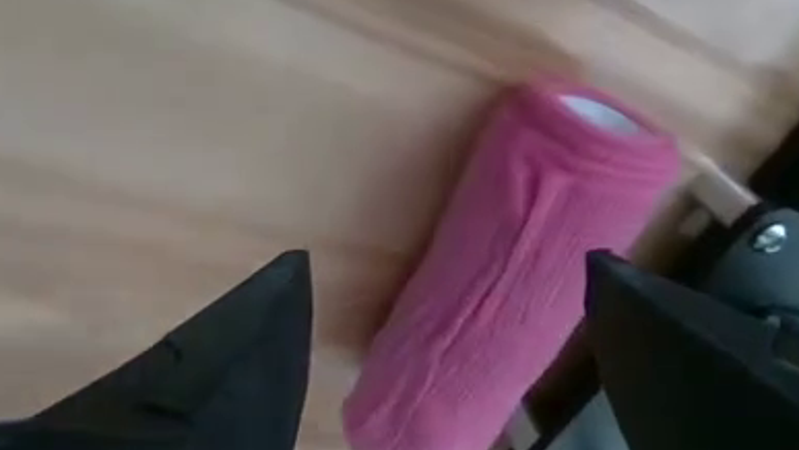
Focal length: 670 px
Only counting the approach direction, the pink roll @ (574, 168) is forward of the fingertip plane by 4.5 centimetres.
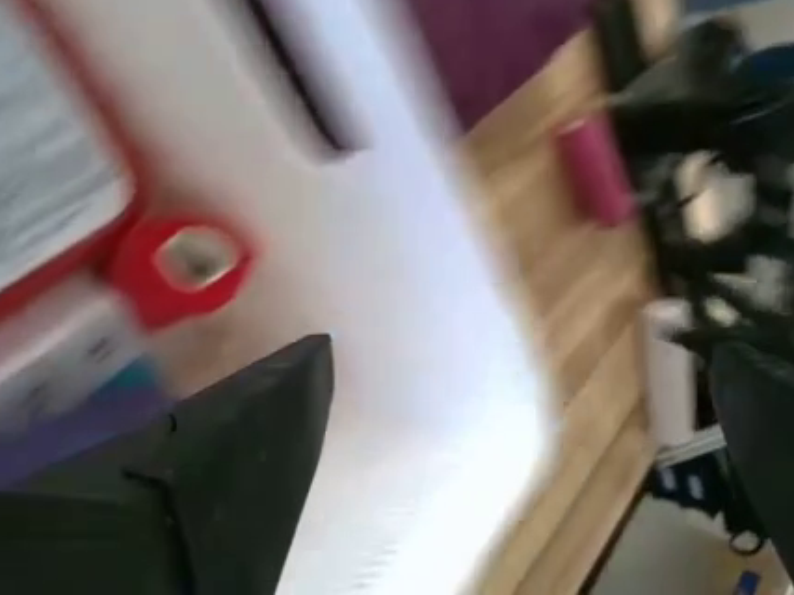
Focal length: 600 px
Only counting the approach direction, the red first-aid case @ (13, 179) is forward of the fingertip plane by 9.4 centimetres.
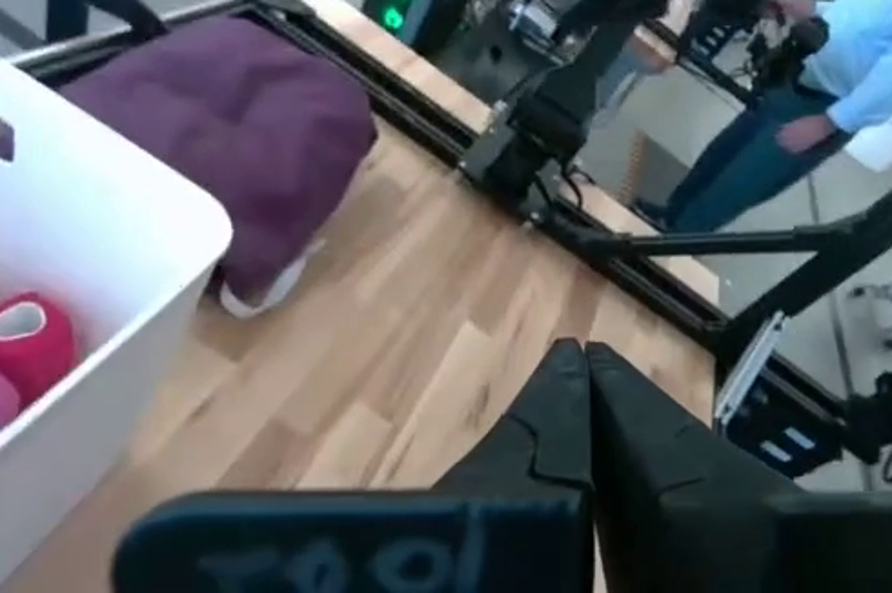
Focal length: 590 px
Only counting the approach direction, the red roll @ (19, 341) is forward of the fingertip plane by 18.3 centimetres.
